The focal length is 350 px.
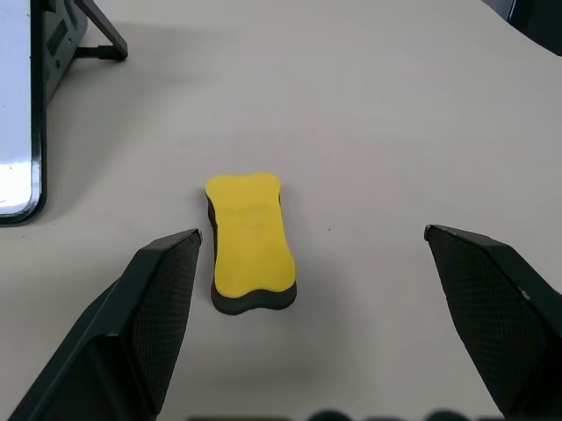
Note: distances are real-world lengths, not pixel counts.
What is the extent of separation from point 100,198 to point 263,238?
0.091m

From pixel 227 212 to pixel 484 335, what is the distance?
11.4 cm

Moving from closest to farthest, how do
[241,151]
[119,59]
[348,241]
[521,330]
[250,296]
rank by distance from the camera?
[521,330], [250,296], [348,241], [241,151], [119,59]

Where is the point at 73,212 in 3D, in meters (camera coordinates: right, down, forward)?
(-0.102, 0.001, 0.172)

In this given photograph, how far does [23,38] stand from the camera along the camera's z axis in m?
0.171

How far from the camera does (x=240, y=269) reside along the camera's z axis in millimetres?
144

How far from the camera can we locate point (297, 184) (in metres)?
0.197

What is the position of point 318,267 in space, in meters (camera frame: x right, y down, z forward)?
(0.020, 0.027, 0.163)

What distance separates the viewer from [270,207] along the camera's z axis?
0.167 meters

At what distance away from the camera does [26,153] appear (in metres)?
0.166

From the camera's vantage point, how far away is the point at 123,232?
0.167 metres

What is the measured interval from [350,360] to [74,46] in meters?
0.276

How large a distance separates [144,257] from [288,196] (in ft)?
0.402

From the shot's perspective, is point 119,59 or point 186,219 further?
point 119,59

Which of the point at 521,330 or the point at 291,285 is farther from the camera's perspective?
the point at 291,285

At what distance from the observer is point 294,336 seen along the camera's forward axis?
14.2cm

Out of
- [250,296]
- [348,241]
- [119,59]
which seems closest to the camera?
[250,296]

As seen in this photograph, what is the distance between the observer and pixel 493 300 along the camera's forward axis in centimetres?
7.1

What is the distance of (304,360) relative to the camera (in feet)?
0.443

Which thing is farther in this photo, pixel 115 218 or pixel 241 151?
pixel 241 151

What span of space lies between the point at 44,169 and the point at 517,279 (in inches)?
7.64

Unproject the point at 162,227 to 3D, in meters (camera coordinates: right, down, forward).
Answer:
(-0.057, 0.009, 0.172)
